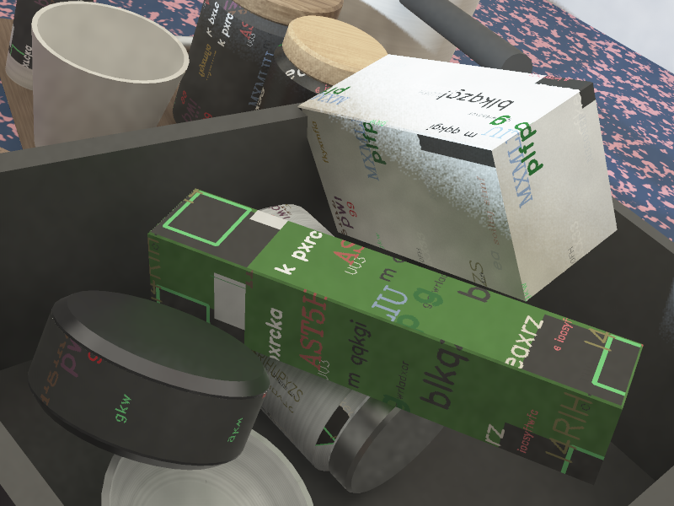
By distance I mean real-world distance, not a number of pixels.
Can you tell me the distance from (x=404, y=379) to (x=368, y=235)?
134 millimetres

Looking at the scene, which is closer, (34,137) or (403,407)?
(403,407)

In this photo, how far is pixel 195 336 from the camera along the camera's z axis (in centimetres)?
38.1

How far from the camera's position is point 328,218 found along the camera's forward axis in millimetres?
581

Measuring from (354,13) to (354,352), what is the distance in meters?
0.412

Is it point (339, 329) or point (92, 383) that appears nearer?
point (92, 383)

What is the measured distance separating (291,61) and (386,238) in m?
0.132

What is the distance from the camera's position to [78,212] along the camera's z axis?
423mm

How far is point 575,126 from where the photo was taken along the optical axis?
0.426m

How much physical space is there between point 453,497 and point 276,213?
16.6 cm

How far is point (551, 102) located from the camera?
419mm

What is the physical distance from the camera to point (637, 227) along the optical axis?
52.9 centimetres

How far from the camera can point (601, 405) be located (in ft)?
1.169

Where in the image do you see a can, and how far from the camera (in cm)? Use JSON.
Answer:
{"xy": [147, 380], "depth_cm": 32.8}

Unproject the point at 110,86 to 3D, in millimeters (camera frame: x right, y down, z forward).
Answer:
(-125, -92, 549)

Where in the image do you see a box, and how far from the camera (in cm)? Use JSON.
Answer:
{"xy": [398, 331], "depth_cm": 38.0}

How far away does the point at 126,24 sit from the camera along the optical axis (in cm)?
61.8

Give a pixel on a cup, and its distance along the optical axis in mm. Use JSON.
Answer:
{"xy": [104, 51], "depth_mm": 624}

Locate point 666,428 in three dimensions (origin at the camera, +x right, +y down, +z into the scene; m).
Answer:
(0.181, 0.096, 0.544)

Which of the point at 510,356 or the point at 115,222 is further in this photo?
the point at 115,222
